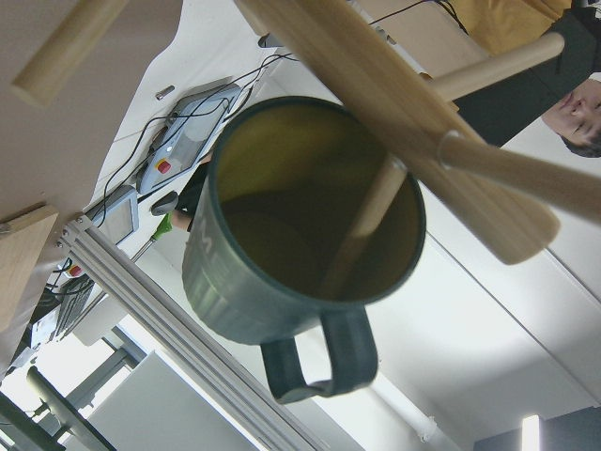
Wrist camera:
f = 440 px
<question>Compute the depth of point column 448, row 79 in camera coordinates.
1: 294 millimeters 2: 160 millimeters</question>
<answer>2</answer>
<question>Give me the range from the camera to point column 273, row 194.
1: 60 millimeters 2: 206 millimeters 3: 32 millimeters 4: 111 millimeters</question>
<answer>2</answer>
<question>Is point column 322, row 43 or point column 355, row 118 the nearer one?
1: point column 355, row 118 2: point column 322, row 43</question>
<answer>2</answer>
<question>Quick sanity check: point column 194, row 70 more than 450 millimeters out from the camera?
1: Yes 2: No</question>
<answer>1</answer>
